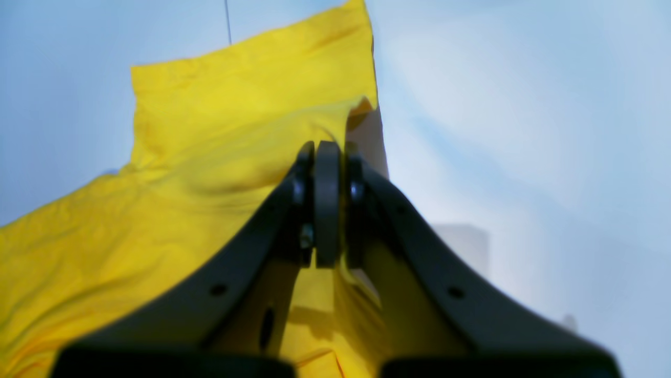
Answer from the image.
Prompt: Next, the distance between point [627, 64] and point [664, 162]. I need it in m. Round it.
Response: around 0.06 m

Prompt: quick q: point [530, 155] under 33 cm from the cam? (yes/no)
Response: yes

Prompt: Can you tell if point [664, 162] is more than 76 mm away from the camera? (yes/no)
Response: yes

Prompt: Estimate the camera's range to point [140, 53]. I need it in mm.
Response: around 251 mm

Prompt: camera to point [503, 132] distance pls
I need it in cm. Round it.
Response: around 18 cm

